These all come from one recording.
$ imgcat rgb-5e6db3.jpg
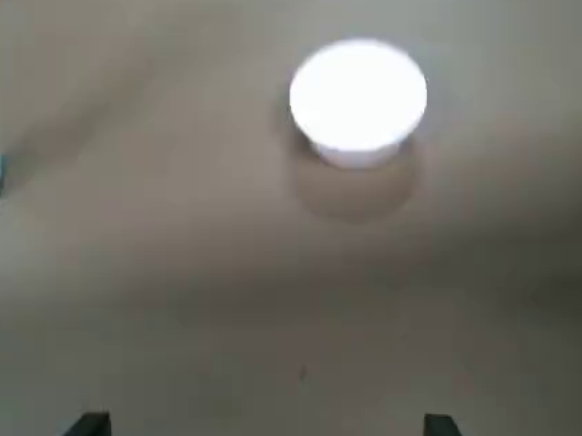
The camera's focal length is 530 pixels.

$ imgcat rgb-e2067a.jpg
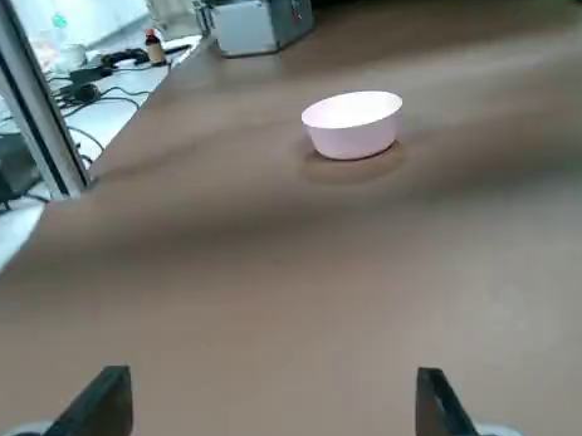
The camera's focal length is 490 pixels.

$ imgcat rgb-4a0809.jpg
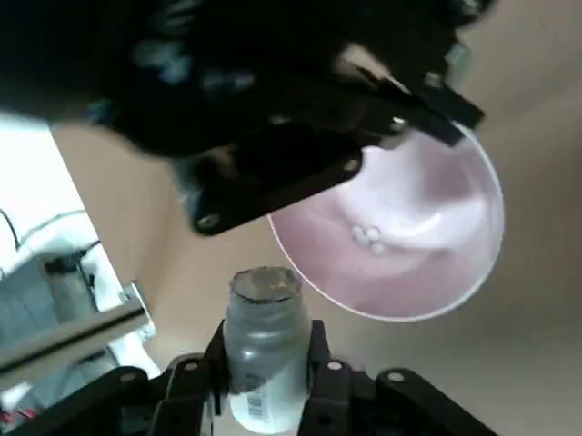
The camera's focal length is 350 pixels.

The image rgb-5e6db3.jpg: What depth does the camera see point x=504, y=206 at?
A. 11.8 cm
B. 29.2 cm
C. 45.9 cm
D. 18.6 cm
C. 45.9 cm
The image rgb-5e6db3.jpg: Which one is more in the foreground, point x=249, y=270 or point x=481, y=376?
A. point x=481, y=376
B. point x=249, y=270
A. point x=481, y=376
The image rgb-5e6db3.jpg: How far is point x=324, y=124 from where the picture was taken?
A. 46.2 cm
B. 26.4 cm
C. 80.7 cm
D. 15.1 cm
A. 46.2 cm
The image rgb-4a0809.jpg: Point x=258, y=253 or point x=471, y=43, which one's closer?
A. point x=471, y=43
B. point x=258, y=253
A. point x=471, y=43
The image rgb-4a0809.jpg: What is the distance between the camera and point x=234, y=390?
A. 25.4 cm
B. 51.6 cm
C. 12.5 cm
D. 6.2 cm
C. 12.5 cm
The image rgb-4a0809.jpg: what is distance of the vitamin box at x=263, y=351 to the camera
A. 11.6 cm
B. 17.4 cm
A. 11.6 cm
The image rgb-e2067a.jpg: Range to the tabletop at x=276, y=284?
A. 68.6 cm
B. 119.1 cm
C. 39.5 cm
C. 39.5 cm
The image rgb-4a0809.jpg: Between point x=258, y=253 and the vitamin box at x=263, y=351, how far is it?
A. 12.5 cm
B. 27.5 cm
B. 27.5 cm
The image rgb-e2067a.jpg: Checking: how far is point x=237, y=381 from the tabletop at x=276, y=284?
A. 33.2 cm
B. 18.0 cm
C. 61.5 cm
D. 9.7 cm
D. 9.7 cm
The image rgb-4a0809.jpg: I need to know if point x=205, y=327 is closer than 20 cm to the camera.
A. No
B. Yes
A. No
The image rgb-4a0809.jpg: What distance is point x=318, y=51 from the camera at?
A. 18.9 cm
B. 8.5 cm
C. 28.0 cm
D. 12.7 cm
B. 8.5 cm
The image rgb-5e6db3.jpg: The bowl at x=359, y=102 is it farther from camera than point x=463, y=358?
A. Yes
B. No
A. Yes
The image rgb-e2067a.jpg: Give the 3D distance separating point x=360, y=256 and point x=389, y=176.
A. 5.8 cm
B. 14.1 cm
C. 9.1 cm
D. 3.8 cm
B. 14.1 cm
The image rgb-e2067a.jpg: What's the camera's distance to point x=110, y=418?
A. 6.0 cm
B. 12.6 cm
B. 12.6 cm
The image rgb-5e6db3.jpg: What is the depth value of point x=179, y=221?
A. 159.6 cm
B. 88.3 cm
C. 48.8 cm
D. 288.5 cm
C. 48.8 cm
